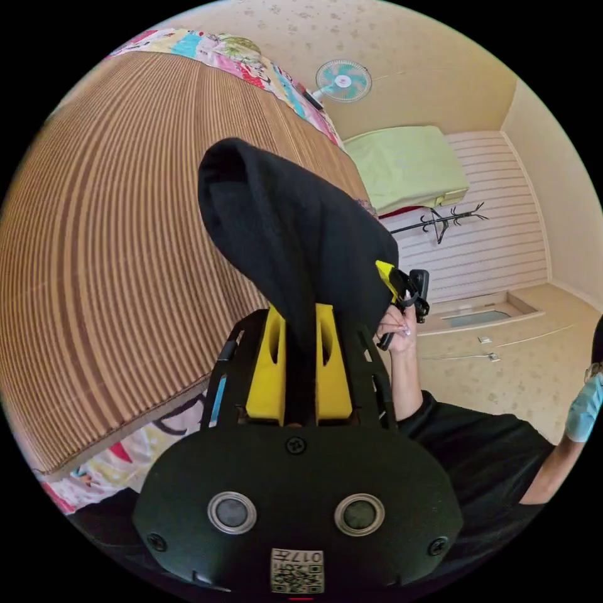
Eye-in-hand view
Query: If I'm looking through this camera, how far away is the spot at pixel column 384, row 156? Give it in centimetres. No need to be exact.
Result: About 144cm
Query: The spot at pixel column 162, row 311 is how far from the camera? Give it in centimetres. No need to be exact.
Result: About 15cm
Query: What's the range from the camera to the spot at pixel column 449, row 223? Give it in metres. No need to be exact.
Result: About 1.61m
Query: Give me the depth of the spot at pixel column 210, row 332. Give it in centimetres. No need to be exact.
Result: About 19cm
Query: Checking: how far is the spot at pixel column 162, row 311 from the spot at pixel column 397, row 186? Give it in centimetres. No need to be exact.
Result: About 225cm
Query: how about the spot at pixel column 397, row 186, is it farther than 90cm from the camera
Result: Yep
